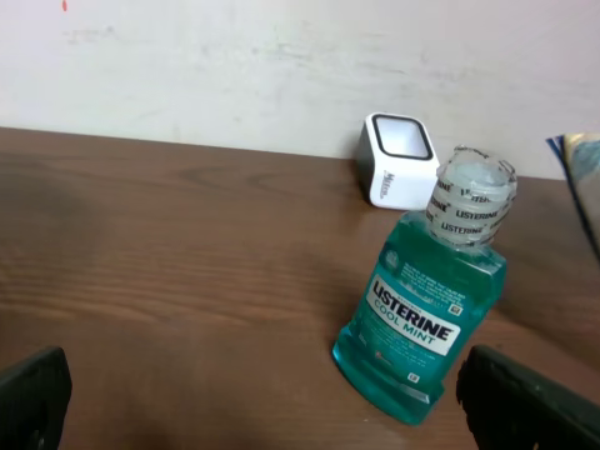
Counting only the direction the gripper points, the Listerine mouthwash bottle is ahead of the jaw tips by 4.4in.
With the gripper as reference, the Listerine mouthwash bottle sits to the right.
